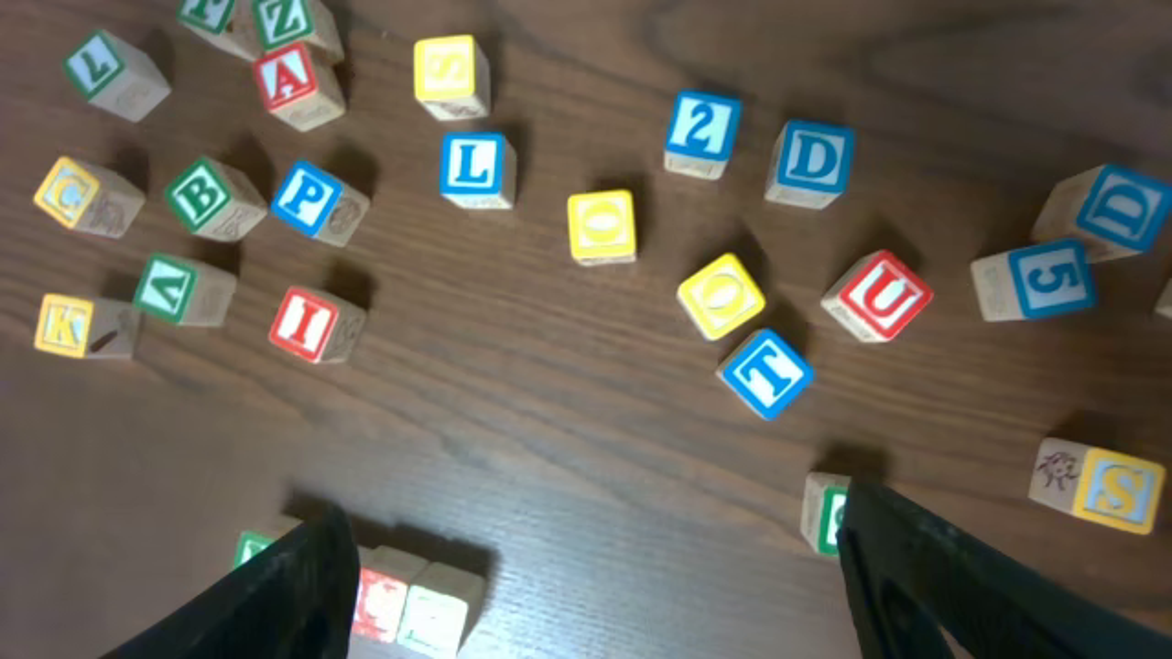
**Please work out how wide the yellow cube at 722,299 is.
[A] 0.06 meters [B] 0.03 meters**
B

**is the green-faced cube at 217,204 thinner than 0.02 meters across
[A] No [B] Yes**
A

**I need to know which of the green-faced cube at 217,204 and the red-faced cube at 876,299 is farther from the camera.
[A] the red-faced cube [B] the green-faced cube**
B

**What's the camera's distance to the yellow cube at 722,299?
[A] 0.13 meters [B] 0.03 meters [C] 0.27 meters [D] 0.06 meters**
C

